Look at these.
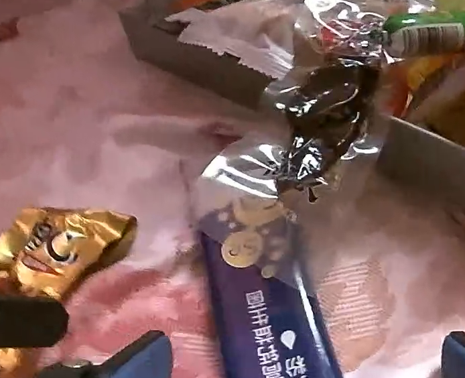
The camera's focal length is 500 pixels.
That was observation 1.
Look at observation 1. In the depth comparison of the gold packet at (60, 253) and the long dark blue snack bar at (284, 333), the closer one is the long dark blue snack bar.
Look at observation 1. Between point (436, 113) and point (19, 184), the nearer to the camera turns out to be point (436, 113).
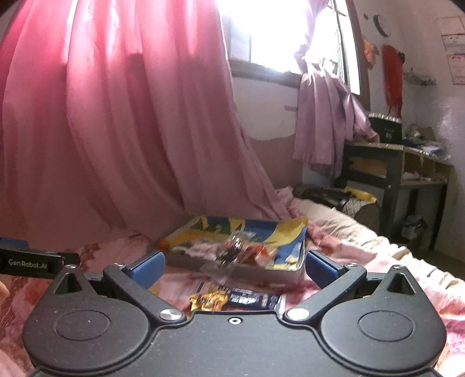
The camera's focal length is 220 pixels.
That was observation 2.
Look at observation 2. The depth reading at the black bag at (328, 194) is 29.2 inches.
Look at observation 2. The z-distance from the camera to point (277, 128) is 33.7 inches.
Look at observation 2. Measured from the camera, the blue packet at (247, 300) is 13.8 inches away.
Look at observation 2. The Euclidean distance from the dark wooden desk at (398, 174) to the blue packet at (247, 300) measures 29.4 inches.
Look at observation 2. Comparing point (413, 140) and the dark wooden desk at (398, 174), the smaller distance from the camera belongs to the dark wooden desk at (398, 174).
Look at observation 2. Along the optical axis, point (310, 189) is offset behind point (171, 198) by 5.6 inches.
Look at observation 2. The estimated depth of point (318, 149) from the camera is 32.8 inches.
